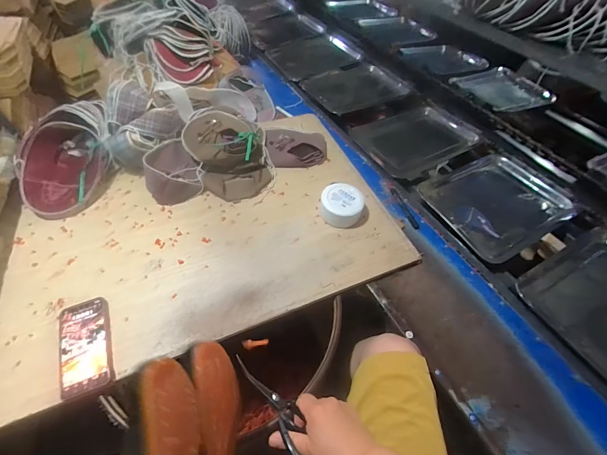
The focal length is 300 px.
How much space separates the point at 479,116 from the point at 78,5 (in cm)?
160.6

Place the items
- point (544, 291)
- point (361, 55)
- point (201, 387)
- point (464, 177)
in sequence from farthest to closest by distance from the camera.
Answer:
point (361, 55)
point (464, 177)
point (544, 291)
point (201, 387)

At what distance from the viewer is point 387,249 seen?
70.8cm

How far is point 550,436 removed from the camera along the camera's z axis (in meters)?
0.546

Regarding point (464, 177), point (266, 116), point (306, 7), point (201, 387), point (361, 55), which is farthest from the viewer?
point (306, 7)

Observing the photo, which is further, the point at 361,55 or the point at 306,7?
the point at 306,7

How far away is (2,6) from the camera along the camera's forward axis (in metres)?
1.073

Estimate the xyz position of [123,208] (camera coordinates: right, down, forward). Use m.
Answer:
(-0.436, -0.047, 0.739)

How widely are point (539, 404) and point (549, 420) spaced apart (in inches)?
1.05

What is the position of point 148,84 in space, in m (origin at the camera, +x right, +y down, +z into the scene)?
(-0.464, -0.428, 0.908)

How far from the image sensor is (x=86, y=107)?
2.529 ft

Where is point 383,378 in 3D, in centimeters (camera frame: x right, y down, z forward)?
(13.4, 25.4, 51.1)

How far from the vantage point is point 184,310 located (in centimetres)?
59.7

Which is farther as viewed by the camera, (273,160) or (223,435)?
(273,160)

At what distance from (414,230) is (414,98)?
1.991 ft

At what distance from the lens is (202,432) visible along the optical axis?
347 millimetres

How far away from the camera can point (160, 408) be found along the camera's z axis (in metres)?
0.283

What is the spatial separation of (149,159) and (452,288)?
2.603 ft

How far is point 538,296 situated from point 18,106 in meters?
1.463

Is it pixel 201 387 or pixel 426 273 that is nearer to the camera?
pixel 201 387

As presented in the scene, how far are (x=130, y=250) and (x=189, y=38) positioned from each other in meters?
0.651

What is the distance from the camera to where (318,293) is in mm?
642

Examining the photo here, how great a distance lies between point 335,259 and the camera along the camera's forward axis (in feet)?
2.272
